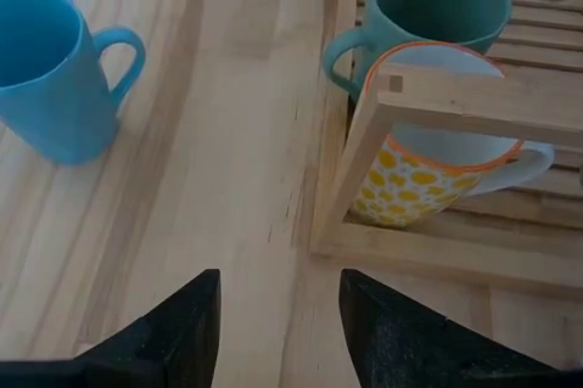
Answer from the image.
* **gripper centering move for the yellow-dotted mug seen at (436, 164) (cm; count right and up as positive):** [+8.0, +1.7]
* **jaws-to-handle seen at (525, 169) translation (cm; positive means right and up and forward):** [+14.9, +0.7, +12.8]
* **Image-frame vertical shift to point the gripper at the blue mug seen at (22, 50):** up
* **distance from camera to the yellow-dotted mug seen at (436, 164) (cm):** 19.1
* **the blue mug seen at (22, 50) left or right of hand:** left
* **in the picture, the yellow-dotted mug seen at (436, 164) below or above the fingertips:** above
